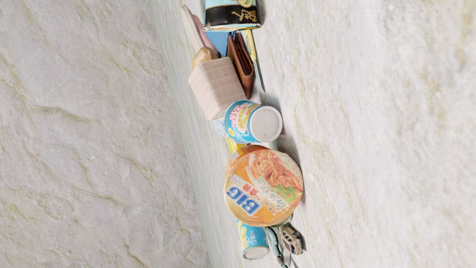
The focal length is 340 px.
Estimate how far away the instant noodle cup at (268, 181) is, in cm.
67.9
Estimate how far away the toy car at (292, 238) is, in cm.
74.5
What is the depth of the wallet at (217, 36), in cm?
84.6
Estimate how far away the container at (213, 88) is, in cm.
77.4
